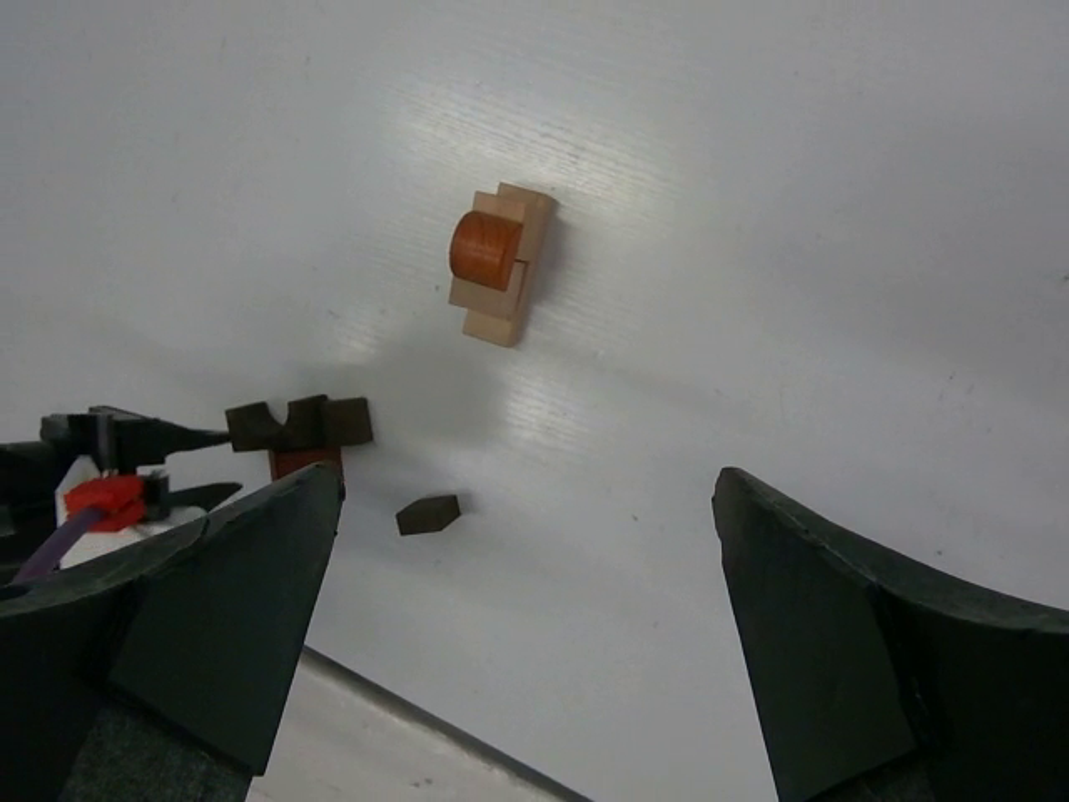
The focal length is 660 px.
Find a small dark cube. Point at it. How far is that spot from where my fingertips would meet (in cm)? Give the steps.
Where the fingertips would meet: at (524, 479), depth ≈ 14.9 cm
Small dark cube: at (425, 517), depth ≈ 40.1 cm
Forward = object depth - fingertip depth = 40.1 - 14.9 = 25.2 cm
Right of the fingertips ≈ -7.0 cm
Down from the fingertips ≈ 5.4 cm
Distance = √(forward² + right² + down²) = √(25.2² + (-7.0)² + 5.4²) = 26.7 cm
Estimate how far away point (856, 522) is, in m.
0.36
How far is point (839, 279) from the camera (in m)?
0.34
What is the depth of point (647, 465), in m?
0.39
